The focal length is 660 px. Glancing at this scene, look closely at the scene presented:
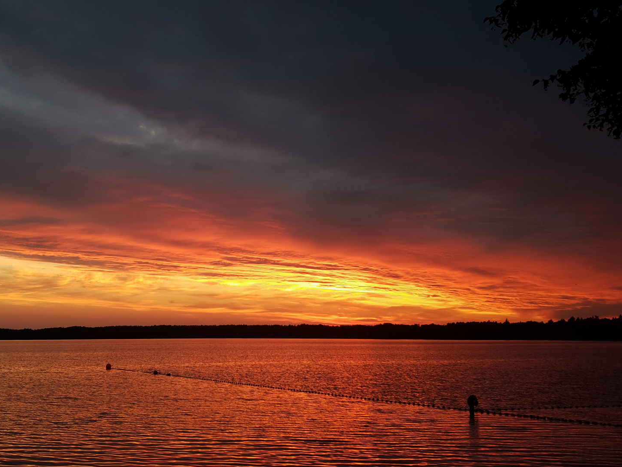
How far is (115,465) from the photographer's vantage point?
21.0m

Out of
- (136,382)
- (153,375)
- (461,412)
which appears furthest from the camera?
(153,375)

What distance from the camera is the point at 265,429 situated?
97.7 ft

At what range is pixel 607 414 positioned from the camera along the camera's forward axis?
3601 centimetres

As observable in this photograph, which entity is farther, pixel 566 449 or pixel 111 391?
pixel 111 391

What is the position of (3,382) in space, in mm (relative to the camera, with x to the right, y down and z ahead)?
(-30300, 14765, 62080)

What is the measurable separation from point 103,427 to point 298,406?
13.3 meters

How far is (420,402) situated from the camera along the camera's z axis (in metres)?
43.4

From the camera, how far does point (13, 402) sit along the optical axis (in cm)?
4217

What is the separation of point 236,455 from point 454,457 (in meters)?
7.47

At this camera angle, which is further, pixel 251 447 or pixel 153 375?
pixel 153 375

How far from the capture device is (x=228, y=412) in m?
36.8

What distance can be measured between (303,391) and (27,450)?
3027 cm

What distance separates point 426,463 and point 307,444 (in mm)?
5340

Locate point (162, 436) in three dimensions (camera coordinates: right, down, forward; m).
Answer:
(-6.34, 8.69, 27.65)

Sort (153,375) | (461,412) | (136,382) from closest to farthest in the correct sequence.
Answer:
1. (461,412)
2. (136,382)
3. (153,375)

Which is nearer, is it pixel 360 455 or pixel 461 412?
pixel 360 455

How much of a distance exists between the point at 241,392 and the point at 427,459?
1180 inches

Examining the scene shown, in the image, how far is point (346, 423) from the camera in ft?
105

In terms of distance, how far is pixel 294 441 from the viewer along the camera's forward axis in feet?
85.9

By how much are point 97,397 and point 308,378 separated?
2910 cm

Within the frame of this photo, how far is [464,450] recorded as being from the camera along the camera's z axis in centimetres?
2455

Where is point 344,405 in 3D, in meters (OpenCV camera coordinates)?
(1.99, 10.56, 40.85)
